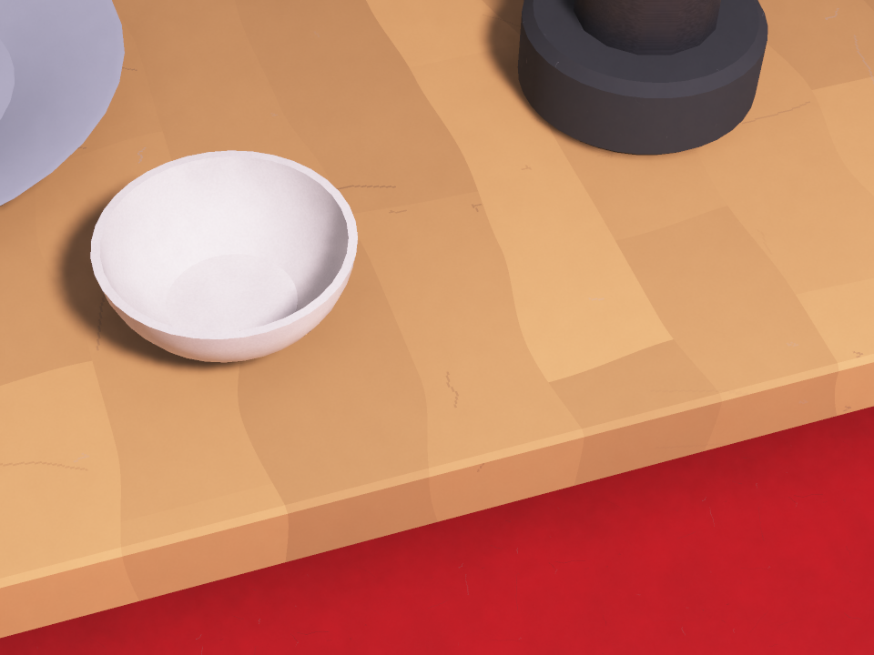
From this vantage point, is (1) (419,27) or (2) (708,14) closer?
(2) (708,14)

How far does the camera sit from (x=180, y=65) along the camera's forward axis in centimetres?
62.6

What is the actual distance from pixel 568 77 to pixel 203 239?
0.146m

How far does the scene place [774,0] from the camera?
0.663m

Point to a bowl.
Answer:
[225,254]

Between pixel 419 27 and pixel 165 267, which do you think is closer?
pixel 165 267

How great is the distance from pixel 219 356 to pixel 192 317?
39 mm

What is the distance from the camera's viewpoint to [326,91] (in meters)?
0.618

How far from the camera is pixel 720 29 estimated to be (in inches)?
23.31

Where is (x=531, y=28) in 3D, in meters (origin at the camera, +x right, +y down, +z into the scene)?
(0.035, -0.112, 0.594)

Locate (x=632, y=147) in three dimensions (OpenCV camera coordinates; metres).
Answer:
(0.073, -0.067, 0.589)

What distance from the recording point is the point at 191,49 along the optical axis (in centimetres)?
63.3

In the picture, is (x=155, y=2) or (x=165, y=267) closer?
(x=165, y=267)

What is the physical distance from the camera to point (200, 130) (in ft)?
1.973

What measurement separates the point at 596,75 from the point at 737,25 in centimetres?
6.2

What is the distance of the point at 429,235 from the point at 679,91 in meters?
0.105

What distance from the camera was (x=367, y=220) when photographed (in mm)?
571

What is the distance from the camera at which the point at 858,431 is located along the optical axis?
1.338m
